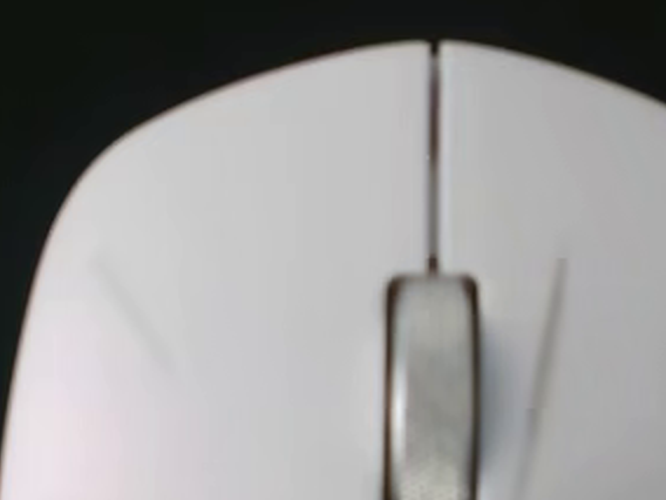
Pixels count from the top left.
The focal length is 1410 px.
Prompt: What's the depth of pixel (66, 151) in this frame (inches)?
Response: 7.4 in

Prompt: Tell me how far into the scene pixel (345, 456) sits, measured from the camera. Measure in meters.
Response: 0.090 m

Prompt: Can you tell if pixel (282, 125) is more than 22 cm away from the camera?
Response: No

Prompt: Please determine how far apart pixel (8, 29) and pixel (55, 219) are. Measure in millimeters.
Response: 26 mm

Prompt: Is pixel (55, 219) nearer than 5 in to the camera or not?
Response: No

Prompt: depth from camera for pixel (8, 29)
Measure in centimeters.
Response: 18.6 cm

